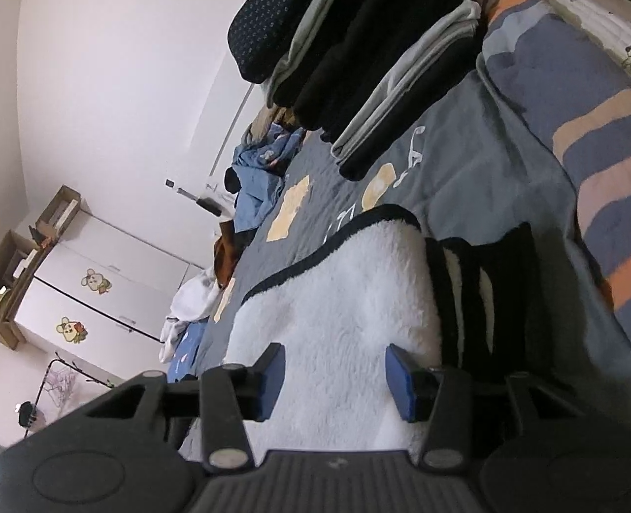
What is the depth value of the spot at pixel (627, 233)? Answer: It's 11.2 cm away.
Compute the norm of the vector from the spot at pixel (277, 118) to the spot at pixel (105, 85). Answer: Roughly 124.0 cm.
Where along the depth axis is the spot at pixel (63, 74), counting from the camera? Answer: The spot at pixel (63, 74) sits about 167.5 cm away.
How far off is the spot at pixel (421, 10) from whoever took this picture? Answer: I'd say 34.0 cm.
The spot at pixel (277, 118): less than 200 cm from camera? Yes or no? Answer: yes
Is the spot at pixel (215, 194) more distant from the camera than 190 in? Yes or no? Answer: no
